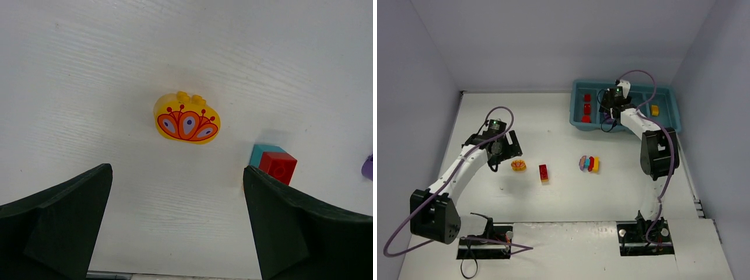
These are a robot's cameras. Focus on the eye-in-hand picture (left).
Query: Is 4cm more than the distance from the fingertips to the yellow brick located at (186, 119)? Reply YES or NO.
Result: NO
